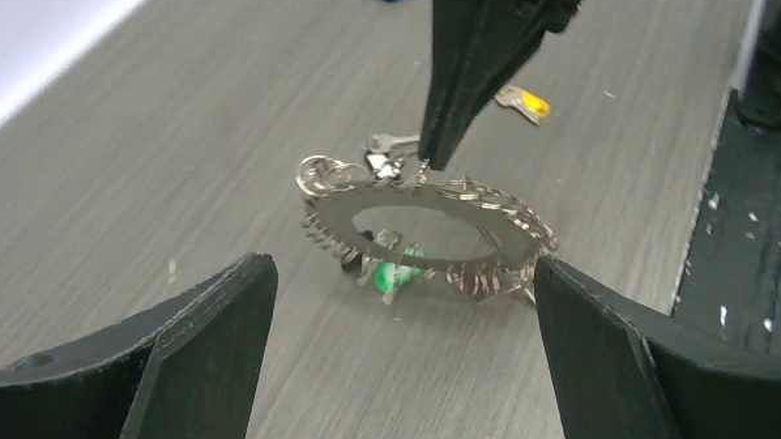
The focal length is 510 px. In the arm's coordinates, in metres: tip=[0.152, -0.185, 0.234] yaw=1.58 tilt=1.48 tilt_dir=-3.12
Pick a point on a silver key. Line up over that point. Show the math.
Silver key: at (383, 144)
Where the gripper would land: (459, 424)
Gap right in the image ≈ -0.056 m
Gap up in the image ≈ 0.245 m
Image right, in the arm's axes = (cos(yaw), sin(yaw)) = (cos(1.58), sin(1.58)) = (-0.009, 1.000)
Image up, in the arm's axes = (-sin(yaw), cos(yaw)) = (-1.000, -0.009)
Move = gap right * image right + gap up * image up = -0.056 * (-0.009, 1.000) + 0.245 * (-1.000, -0.009) = (-0.244, -0.058) m
New position = tip + move = (0.152, -0.185) + (-0.244, -0.058) = (-0.092, -0.243) m
Length of the move = sqrt((-0.244)^2 + (-0.058)^2) = 0.251 m
Lined up before moving (within 0.02 m)? 0.251 >= 0.02, so no
